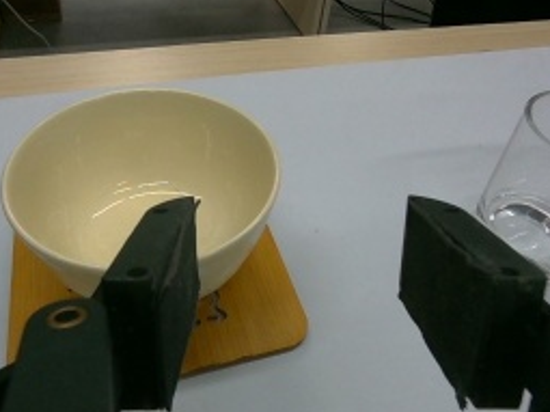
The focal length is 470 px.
Question: Depth estimate for the point at (378, 11), please. Measure in cm. No need to be exact. Answer in JSON.
Answer: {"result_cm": 210}

Question: Camera distance of the point at (93, 126)? Measure in cm. No need to be exact. Answer in JSON.
Answer: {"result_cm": 24}

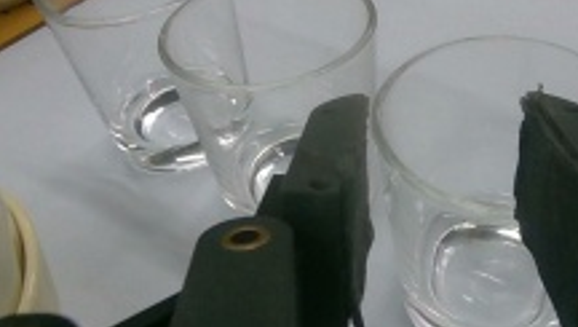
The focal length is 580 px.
Question: Depth estimate for the point at (429, 116), please. Measure in cm. No need to be exact. Answer in JSON.
Answer: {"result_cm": 18}

Question: Camera distance of the point at (188, 205)? Measure in cm. No need to be exact. Answer in JSON.
Answer: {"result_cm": 26}

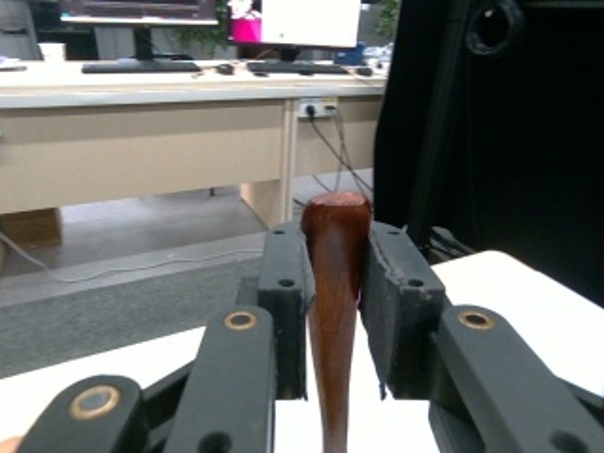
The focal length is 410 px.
Question: Depth estimate for the point at (17, 53), please. Measure in cm. No need to be exact. Answer in JSON.
Answer: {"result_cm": 378}

Question: Camera distance of the point at (202, 223)? Measure in cm. No need to be exact. Answer in JSON.
Answer: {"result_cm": 208}

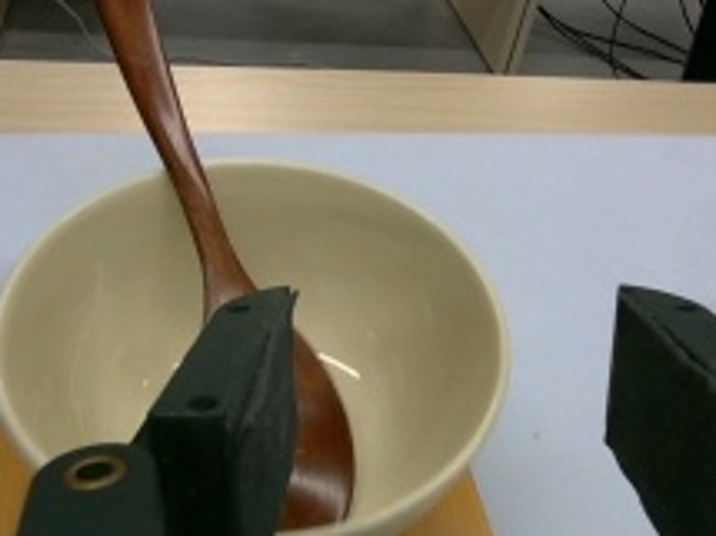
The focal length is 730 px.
Question: Depth estimate for the point at (697, 8), please. Measure in cm. No need to be exact. Answer in JSON.
Answer: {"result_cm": 220}

Question: Camera distance of the point at (364, 387)? Measure in cm. No need to be exact. Answer in JSON.
Answer: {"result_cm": 23}

